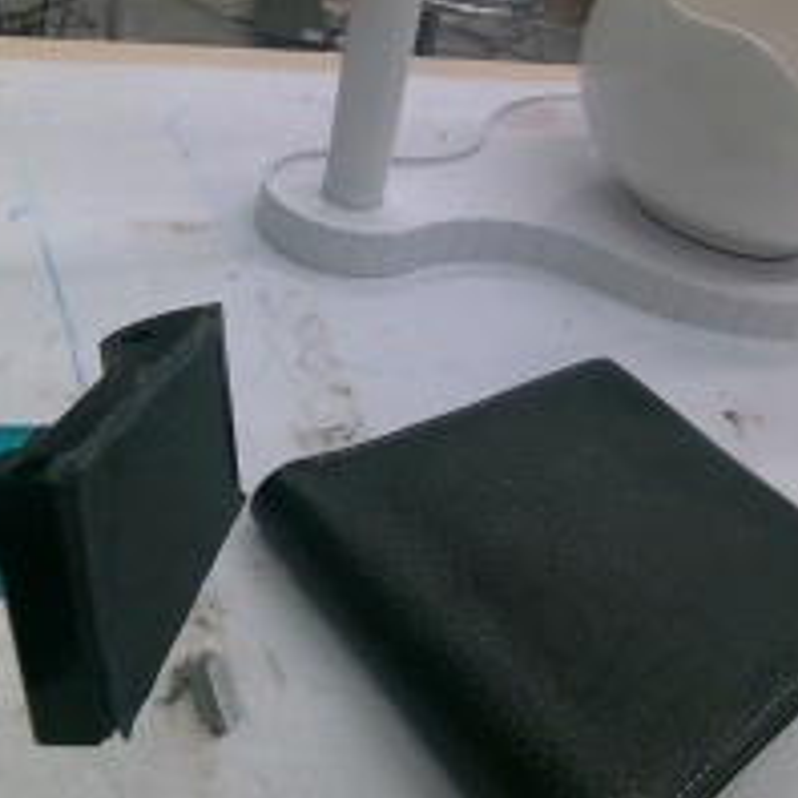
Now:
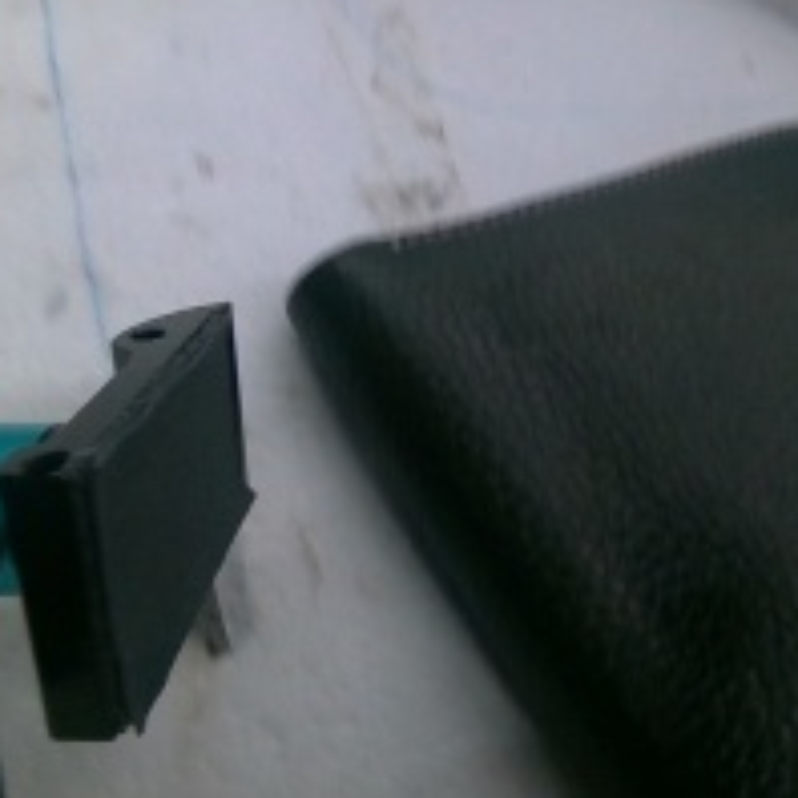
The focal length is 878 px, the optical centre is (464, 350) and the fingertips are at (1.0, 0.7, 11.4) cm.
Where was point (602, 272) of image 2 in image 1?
[462, 463]
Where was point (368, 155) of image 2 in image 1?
[299, 410]
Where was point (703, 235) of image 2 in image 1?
[535, 434]
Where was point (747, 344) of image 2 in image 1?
[566, 505]
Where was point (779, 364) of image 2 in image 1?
[590, 516]
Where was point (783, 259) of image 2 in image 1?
[591, 449]
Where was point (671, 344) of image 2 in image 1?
[514, 504]
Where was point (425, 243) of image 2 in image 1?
[339, 456]
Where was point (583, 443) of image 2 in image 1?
[453, 570]
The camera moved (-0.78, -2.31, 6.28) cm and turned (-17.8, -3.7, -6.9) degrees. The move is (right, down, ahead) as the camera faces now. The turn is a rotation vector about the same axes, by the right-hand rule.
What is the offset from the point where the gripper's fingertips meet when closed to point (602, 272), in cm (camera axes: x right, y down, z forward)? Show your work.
Same point in image 1: (462, 463)
Lens distortion: small
Corrected for the turn = (462, 463) rotated by (17.8, 3.7, 6.9) degrees = (522, 191)
Shift in y = 191 - 272 = -81 px
Pixels from centre = 191 - 350 = -159 px
Depth = (focal length * move down - pixels from centre * move ahead) / shift = (878 * (-2.31) - (-159) * 6.28) / (-81) = (-2028.18 - (-998.52)) / (-81) = -1029.66 / (-81) = 12.7 cm
Right of the camera = (x - centre x) * depth / focal length = (602 - 464) * 12.7 / 878 = 2.0 cm
Down from the camera = (y - centre y) * depth / focal length = (272 - 350) * 12.7 / 878 = -1.1 cm
Offset = (right, down, depth) - fingertips = (2.0, -1.1, 12.7) - (1.0, 0.7, 11.4) = (1.0, -1.8, 1.3) cm
Would the fingertips close on that exact spot? no
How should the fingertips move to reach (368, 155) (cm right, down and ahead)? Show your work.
Same point in image 1: (299, 410)
Lens distortion: small
Corrected for the turn = (299, 410) rotated by (17.8, 3.7, 6.9) degrees = (364, 117)
Shift in y = 117 - 155 = -38 px
Pixels from centre = 117 - 350 = -233 px
Depth = (focal length * move down - pixels from centre * move ahead) / shift = (878 * (-2.31) - (-233) * 6.28) / (-38) = (-2028.18 - (-1463.24)) / (-38) = -564.94 / (-38) = 14.9 cm
Right of the camera = (x - centre x) * depth / focal length = (368 - 464) * 14.9 / 878 = -1.6 cm
Down from the camera = (y - centre y) * depth / focal length = (155 - 350) * 14.9 / 878 = -3.3 cm
Offset = (right, down, depth) - fingertips = (-1.6, -3.3, 14.9) - (1.0, 0.7, 11.4) = (-2.6, -4.0, 3.5) cm
Would the fingertips close on that exact spot? no
